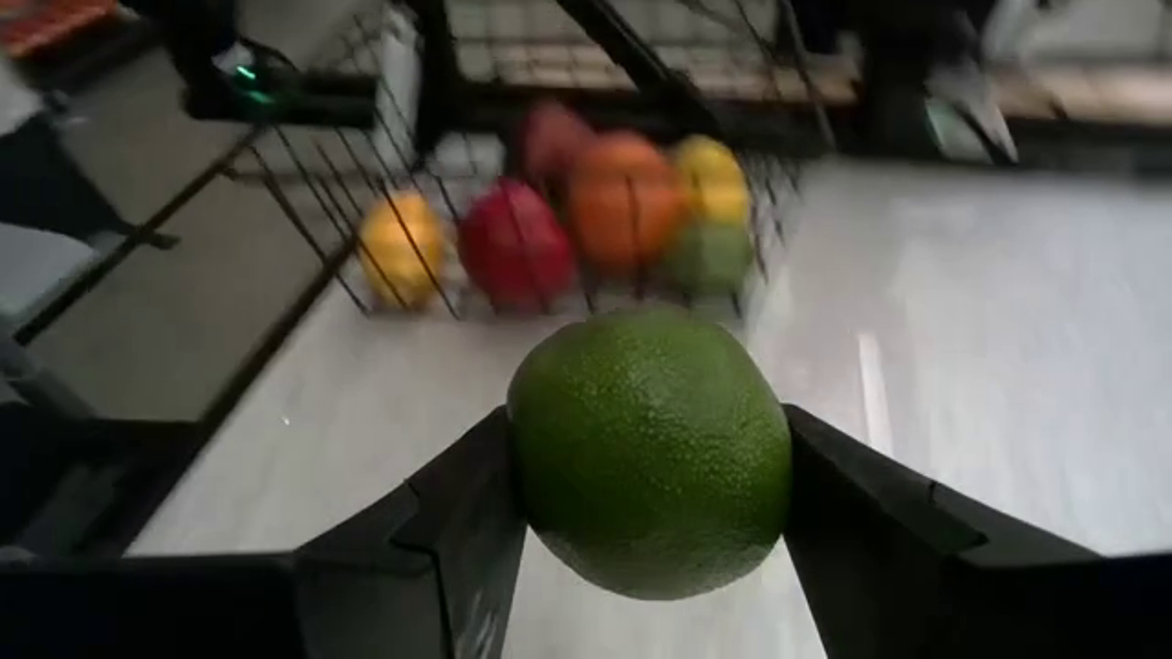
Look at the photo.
### What's the grasp width for the round green fruit? Give it in mm. Don't use digits.
forty-two millimetres

### depth from camera for the round green fruit
Give it in mm. Don't use digits.
eighty-two millimetres

